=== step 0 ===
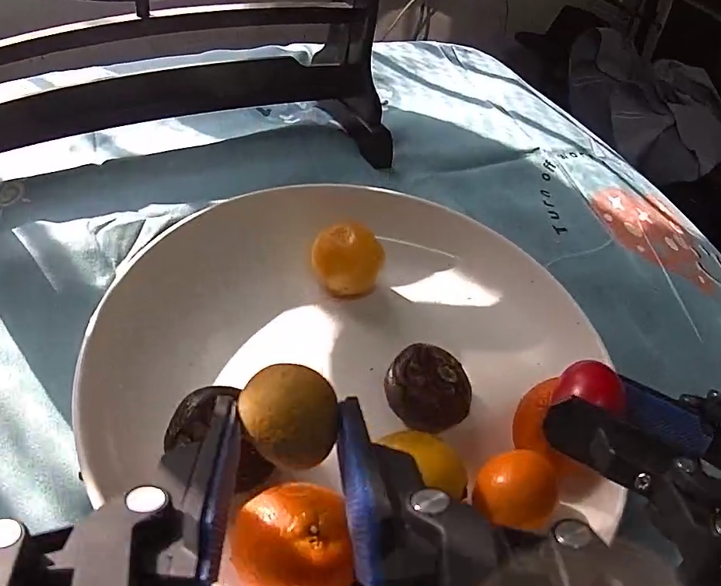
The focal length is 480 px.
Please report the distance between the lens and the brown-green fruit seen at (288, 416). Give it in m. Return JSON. {"answer_m": 0.111}
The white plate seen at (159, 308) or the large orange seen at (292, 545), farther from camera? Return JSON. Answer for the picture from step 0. {"answer": "white plate"}
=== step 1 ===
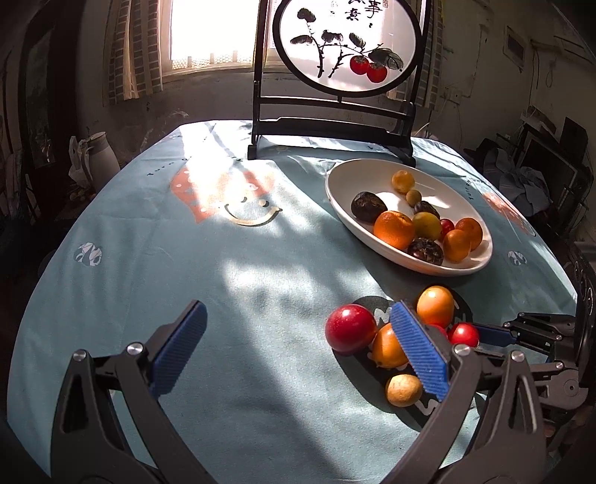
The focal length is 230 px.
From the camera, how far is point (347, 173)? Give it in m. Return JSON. {"answer_m": 0.335}
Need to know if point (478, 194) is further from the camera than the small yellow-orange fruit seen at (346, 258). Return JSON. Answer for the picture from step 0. {"answer": true}
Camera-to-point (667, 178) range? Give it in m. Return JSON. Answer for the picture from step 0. {"answer_m": 0.829}
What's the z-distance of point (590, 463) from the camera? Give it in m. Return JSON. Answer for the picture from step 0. {"answer_m": 0.129}
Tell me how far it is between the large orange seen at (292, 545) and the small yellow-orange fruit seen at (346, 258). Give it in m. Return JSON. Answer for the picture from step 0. {"answer_m": 0.148}
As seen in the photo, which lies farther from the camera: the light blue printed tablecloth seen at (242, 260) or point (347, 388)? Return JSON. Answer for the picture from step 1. {"answer": "light blue printed tablecloth seen at (242, 260)"}
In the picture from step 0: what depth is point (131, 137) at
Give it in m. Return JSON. {"answer_m": 0.345}
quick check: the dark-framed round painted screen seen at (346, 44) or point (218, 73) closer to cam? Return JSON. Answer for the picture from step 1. {"answer": "dark-framed round painted screen seen at (346, 44)"}
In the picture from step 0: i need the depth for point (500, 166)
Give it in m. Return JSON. {"answer_m": 0.392}
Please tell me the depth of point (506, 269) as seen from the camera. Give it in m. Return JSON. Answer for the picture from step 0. {"answer_m": 0.281}
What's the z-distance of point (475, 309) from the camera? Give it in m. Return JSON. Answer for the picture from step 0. {"answer_m": 0.277}
